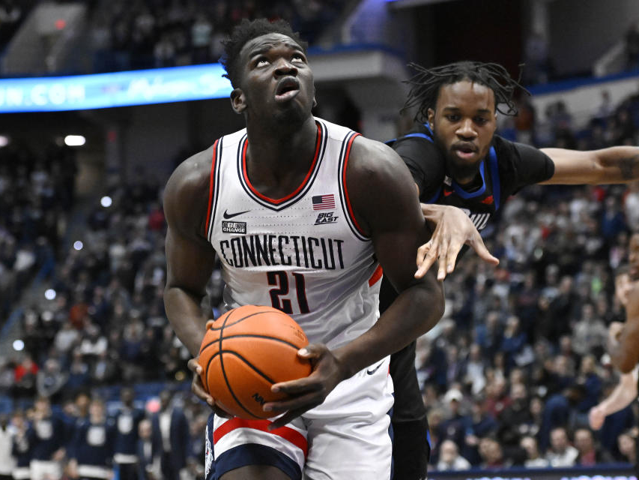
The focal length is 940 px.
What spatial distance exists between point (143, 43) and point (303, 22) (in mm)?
4272

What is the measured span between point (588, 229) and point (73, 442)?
7847mm

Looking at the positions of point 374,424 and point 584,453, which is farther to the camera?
point 584,453

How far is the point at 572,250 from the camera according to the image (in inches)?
517

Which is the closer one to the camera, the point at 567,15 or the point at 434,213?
the point at 434,213

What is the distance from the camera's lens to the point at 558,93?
59.6 ft

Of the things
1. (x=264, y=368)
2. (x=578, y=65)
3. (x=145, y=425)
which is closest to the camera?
(x=264, y=368)

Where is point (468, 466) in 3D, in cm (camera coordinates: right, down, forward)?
(159, 240, 1000)

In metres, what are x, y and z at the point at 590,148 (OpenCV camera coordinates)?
(4.43, -1.49, 15.33)

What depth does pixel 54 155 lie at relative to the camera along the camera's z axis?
974 inches

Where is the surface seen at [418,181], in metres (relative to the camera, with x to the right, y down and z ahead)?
(0.41, -0.24, 3.88)

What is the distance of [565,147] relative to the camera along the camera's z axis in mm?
15269

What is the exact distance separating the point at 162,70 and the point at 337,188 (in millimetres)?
19144

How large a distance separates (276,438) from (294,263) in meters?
0.63

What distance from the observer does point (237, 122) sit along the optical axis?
80.0ft

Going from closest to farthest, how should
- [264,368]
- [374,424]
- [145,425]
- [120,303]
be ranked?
[264,368] → [374,424] → [145,425] → [120,303]

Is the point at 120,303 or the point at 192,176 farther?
the point at 120,303

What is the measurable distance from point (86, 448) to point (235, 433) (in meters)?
9.85

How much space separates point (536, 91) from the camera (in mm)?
18446

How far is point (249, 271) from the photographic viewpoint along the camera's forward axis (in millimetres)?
3439

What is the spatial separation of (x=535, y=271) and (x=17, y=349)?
10.1 metres

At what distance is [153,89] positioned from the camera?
2180cm

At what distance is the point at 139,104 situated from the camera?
2323cm
